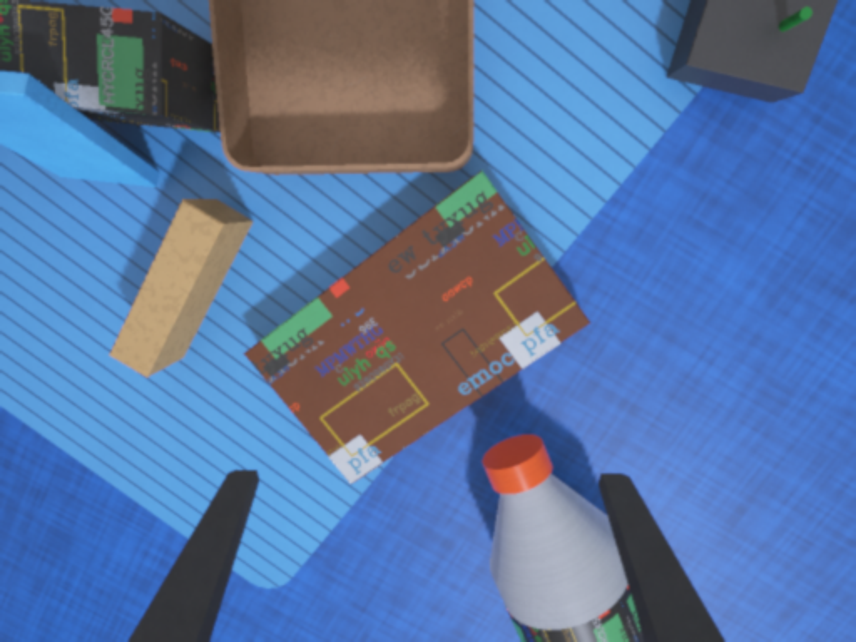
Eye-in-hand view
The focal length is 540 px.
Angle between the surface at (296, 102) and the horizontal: 0 deg
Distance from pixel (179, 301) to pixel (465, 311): 5.2 in
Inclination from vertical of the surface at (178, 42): 0 deg
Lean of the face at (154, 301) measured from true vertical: 90 deg
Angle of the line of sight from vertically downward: 13 deg
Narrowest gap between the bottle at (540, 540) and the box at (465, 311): 0.9 in
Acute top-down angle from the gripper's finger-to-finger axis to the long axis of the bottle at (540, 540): 67 deg
